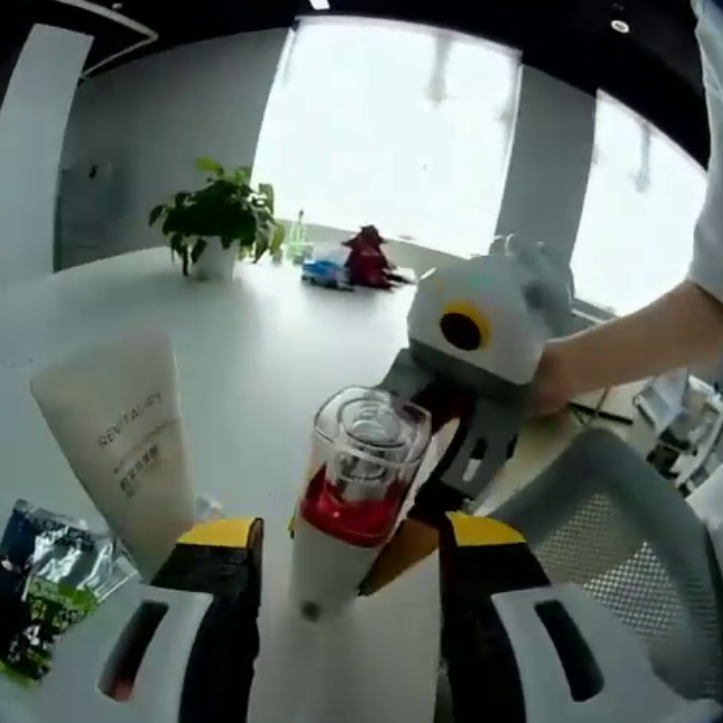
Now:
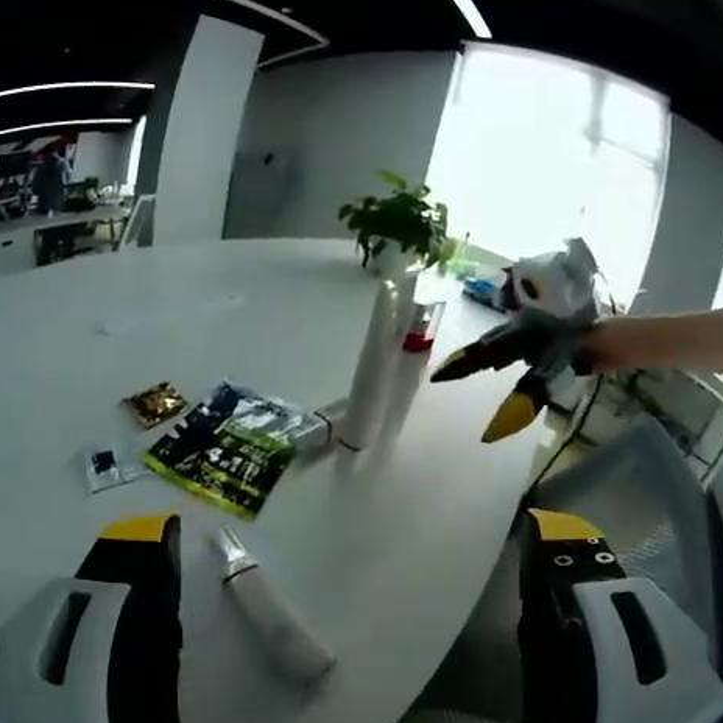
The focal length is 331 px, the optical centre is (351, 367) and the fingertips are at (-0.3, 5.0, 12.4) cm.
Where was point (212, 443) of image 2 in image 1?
[26, 617]
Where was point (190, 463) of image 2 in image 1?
[17, 653]
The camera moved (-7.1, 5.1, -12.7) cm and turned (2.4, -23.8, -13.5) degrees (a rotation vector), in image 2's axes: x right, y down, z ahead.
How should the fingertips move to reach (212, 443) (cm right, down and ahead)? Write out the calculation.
Same point in image 1: (26, 617)
Lens distortion: too large to triangulate
Depth by eye ≈ 29.2 cm
Right of the camera ≈ -13.3 cm
Down from the camera ≈ 7.2 cm
From the fingertips = (right, down, depth) − fingertips = (-13.3, 7.2, 29.2) − (-0.3, 5.0, 12.4) = (-13.0, 2.2, 16.8) cm
Is that point where the fingertips would close? no
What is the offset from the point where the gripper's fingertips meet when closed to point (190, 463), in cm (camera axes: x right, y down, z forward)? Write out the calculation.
Same point in image 1: (17, 653)
Lens distortion: too large to triangulate
Depth by eye ≈ 26.5 cm
Right of the camera ≈ -14.5 cm
Down from the camera ≈ 8.6 cm
From the fingertips = (right, down, depth) − fingertips = (-14.5, 8.6, 26.5) − (-0.3, 5.0, 12.4) = (-14.2, 3.6, 14.1) cm
Is that point where the fingertips would close? no
